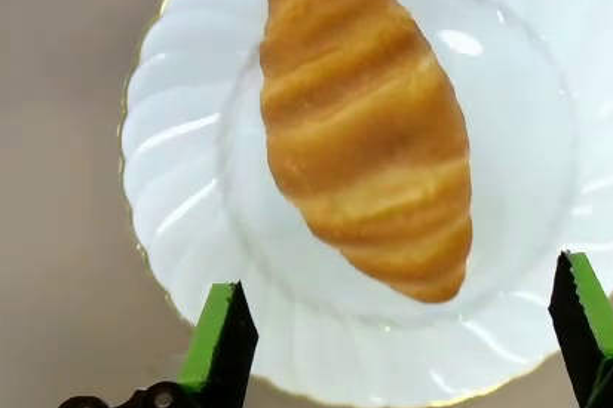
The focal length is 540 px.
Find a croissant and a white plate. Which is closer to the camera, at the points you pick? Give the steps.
Croissant: pixel (365, 131), depth ≈ 16.6 cm
White plate: pixel (535, 34), depth ≈ 20.0 cm
Comparison: 16.6 < 20.0
Closer: croissant
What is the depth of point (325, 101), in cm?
16.9
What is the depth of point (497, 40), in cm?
20.1
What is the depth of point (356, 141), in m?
0.17
